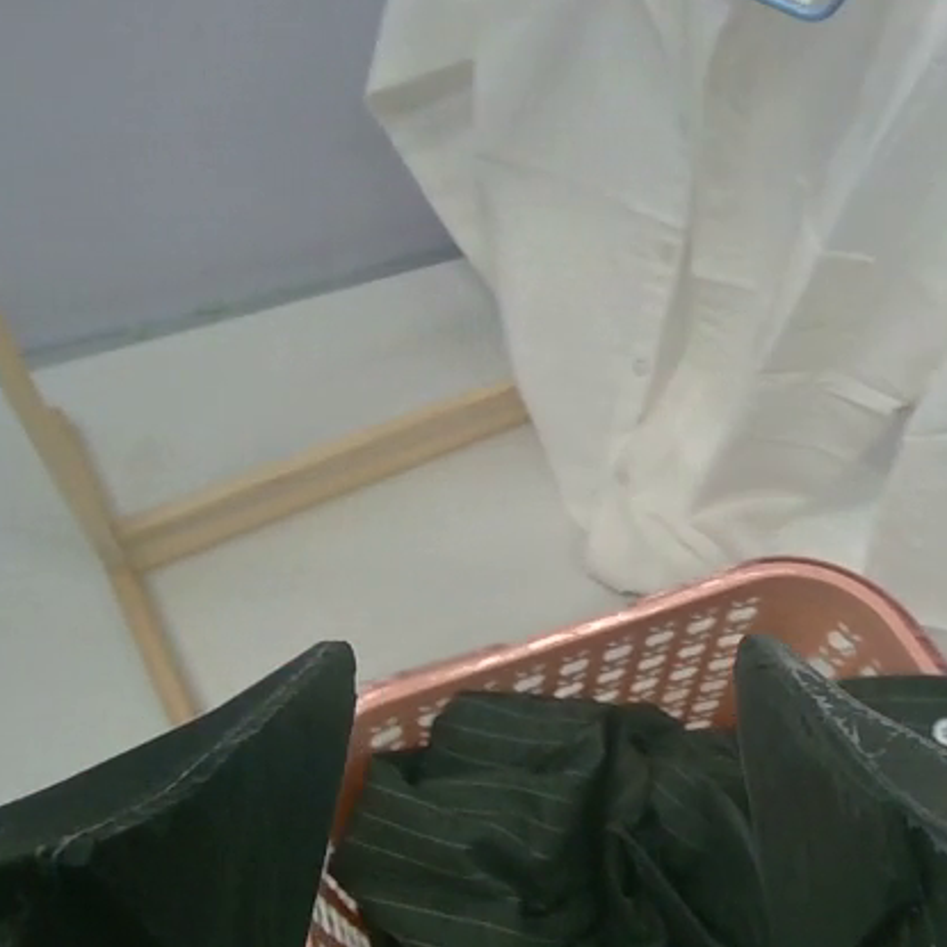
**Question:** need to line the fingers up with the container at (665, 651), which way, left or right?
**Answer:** Right, judging by the image.

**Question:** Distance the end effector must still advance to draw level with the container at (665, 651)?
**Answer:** About 15.7 cm, forward only.

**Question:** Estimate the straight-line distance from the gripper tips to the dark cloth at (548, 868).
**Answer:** The gap is 23.7 cm.

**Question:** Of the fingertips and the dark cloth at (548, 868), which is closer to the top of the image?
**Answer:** The fingertips are nearer the top of the image than the dark cloth at (548, 868).

